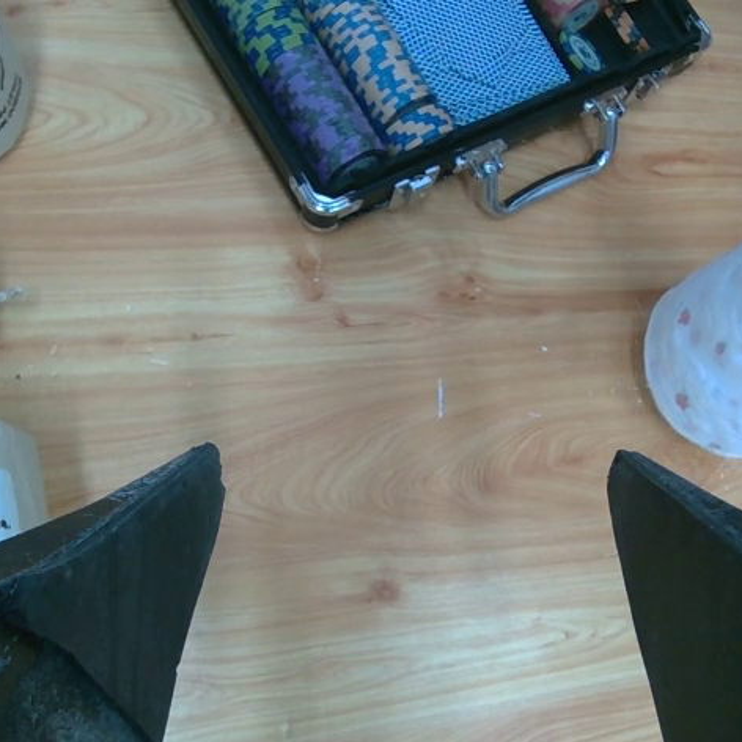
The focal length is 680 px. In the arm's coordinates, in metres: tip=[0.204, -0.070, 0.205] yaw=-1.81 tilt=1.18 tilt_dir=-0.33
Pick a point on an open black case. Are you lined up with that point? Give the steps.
Open black case: at (450, 95)
Spot straight below the gripper: (320, 527)
Offset right in the picture ≈ 0.057 m
Offset up in the picture ≈ 0.241 m
Picture right, in the arm's axes = (cos(yaw), sin(yaw)) = (cos(-1.81), sin(-1.81)) = (-0.237, -0.972)
Picture up, in the arm's axes = (-sin(yaw), cos(yaw)) = (0.972, -0.237)
Move = offset right · picture right + offset up · picture up = 0.057 · (-0.237, -0.972) + 0.241 · (0.972, -0.237) = (0.221, -0.113) m
Goal = tip + move = (0.204, -0.070) + (0.221, -0.113) = (0.425, -0.183) m
Length of the move = √(0.221² + (-0.113)²) = 0.248 m
Lined up (within 0.02 m)? 0.248 ≥ 0.02, so no
